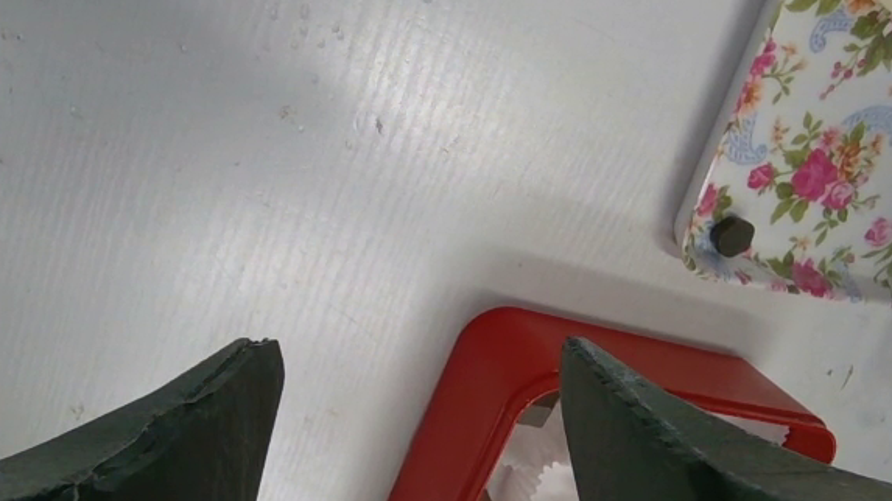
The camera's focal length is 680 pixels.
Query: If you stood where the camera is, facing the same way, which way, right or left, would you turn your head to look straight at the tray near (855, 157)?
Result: right
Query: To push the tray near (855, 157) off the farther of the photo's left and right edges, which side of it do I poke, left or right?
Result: right
